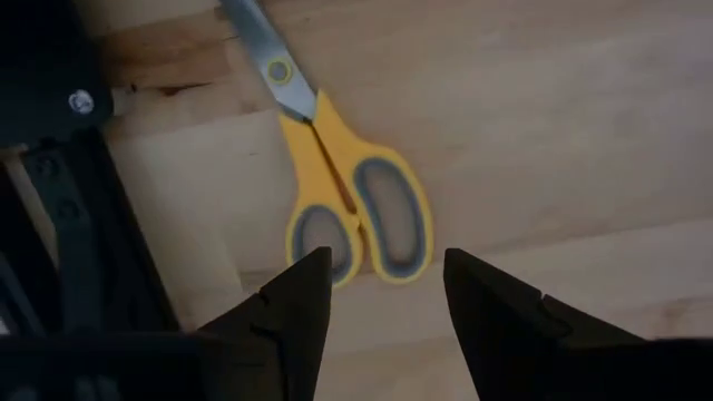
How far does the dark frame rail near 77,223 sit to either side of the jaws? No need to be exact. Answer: left by 5 in
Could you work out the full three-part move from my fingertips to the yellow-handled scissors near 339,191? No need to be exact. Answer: left by 1 in, up by 0 in, forward by 3 in
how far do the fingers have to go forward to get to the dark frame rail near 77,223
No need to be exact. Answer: around 2 in
